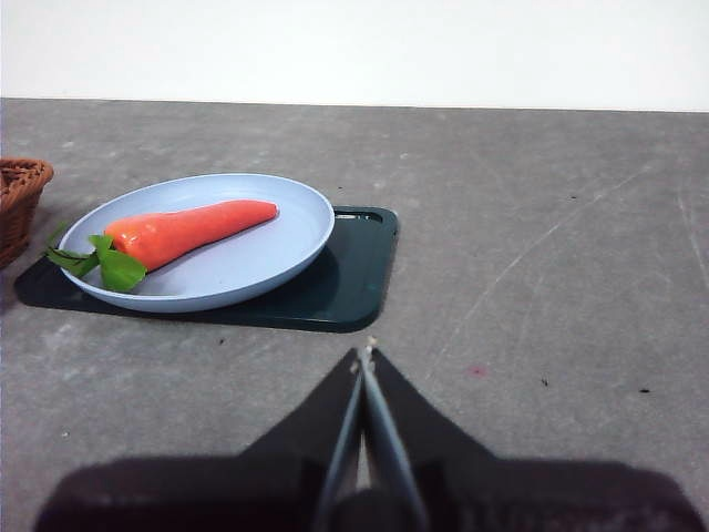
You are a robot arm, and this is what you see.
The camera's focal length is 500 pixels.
From where this photo was taken, how far away is the carrot @ x=189, y=233 in millimeters?
376mm.
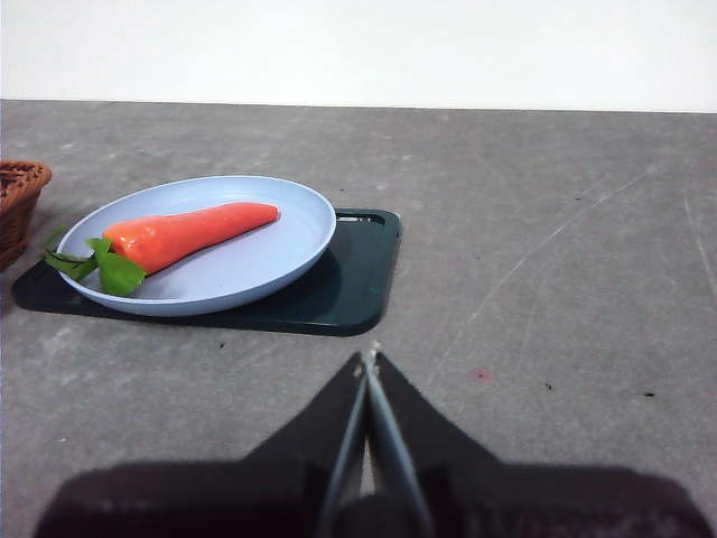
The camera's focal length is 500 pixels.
From where this photo was taken, how far away is the pale blue plate @ x=268, y=254 in millimeters?
394mm.
